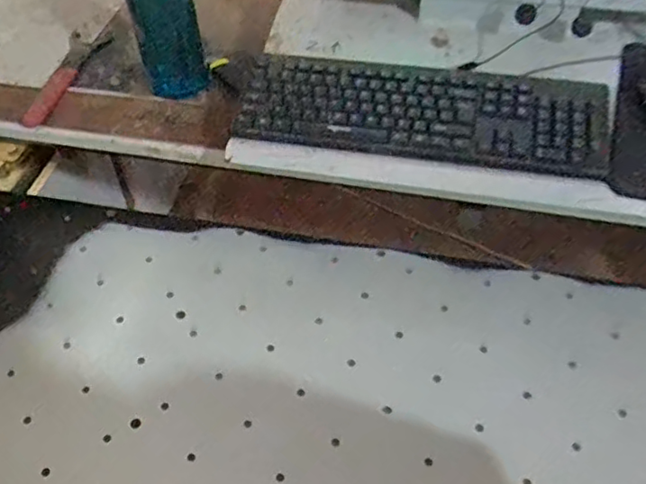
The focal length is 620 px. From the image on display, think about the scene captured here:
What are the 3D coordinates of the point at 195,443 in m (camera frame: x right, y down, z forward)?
(-0.140, 0.222, 0.678)

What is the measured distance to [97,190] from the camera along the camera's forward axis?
137.8 centimetres

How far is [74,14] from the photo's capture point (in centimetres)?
100.0

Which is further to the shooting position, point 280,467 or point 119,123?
point 119,123

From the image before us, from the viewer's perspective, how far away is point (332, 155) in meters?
0.739

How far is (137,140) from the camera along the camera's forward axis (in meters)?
0.809

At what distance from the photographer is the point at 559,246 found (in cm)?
82.5

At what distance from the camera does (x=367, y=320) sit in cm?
77.1

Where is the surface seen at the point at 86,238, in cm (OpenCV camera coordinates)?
(-33.1, -0.4, 86.0)

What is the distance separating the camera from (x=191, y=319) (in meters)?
0.776

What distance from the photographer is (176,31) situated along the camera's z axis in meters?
0.810

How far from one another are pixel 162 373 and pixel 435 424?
12.50 inches

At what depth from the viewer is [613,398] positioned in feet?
2.326

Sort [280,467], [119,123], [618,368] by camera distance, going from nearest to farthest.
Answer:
1. [280,467]
2. [618,368]
3. [119,123]

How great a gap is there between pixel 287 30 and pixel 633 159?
464 millimetres

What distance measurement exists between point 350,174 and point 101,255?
1.189 ft

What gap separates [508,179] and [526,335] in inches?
7.44

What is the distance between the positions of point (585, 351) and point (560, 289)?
8.7 cm

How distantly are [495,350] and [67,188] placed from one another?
974 mm

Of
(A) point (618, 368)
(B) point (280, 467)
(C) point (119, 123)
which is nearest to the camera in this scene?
(B) point (280, 467)

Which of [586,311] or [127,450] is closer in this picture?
[127,450]

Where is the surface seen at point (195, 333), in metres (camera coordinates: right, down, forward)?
(-0.158, 0.113, 0.765)

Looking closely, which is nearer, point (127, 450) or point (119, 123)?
point (127, 450)
